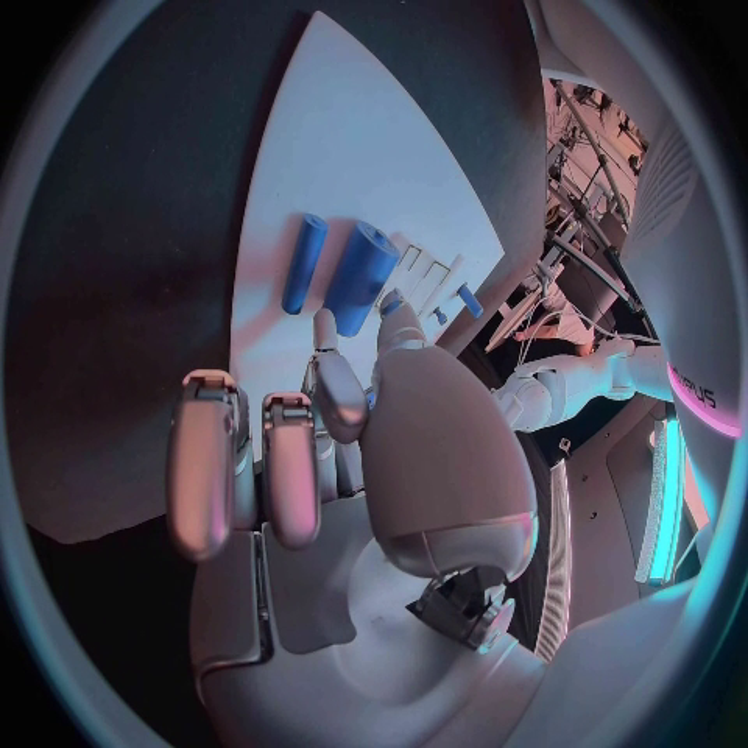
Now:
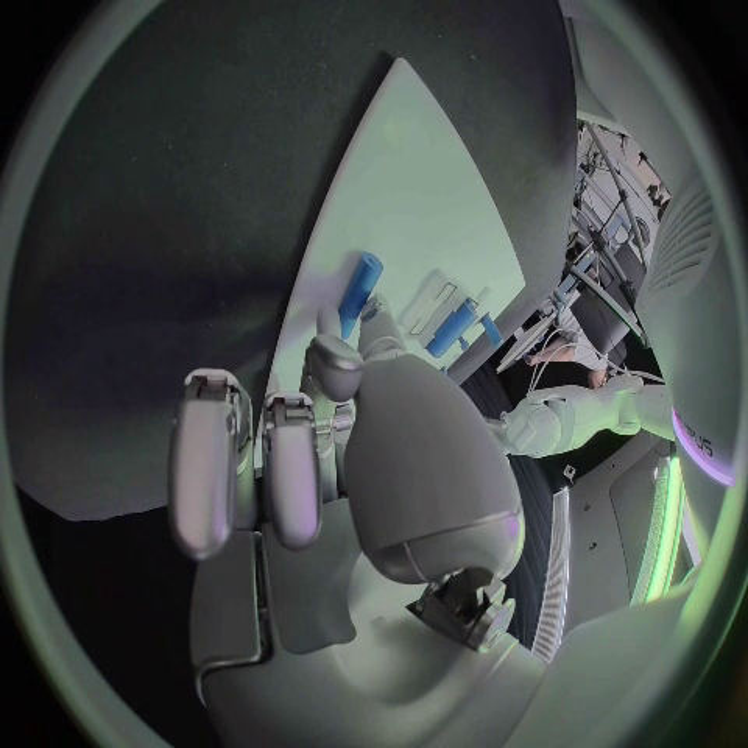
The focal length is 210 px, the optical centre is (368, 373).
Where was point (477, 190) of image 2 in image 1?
[432, 142]
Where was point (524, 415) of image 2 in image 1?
[513, 390]
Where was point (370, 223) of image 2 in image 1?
[308, 184]
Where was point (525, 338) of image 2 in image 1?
[512, 316]
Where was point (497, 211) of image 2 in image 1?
[460, 166]
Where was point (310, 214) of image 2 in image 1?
[242, 183]
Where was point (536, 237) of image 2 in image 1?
[510, 200]
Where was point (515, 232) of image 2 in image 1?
[484, 193]
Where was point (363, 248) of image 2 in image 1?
[304, 210]
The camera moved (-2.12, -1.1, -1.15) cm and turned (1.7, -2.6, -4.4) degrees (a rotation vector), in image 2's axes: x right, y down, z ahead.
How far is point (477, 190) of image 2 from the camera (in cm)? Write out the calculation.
In image 1: (432, 142)
Lens distortion: too large to triangulate
Estimated depth ≈ 11.4 cm
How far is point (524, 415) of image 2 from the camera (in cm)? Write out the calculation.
In image 1: (513, 390)
Lens distortion: too large to triangulate
Estimated depth ≈ 33.1 cm
